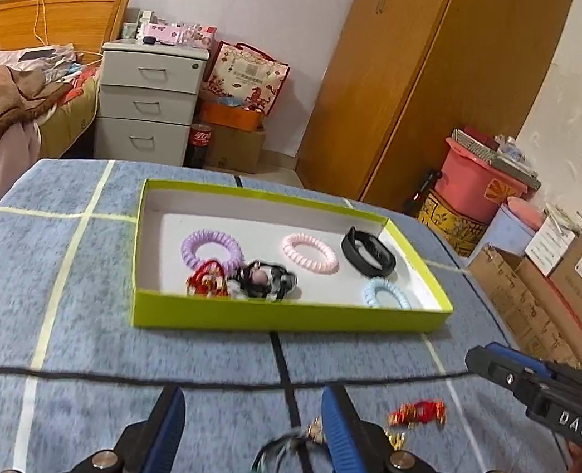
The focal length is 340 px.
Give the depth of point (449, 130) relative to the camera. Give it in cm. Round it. 108 cm from the camera.
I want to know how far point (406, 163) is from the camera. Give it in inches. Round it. Point (406, 163) sits about 45 in away.
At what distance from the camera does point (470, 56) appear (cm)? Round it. 94 cm from the camera.
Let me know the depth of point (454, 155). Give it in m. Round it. About 1.06 m.
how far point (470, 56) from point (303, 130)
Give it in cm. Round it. Somewhere around 106 cm.
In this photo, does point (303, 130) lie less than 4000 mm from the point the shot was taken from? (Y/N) Y.
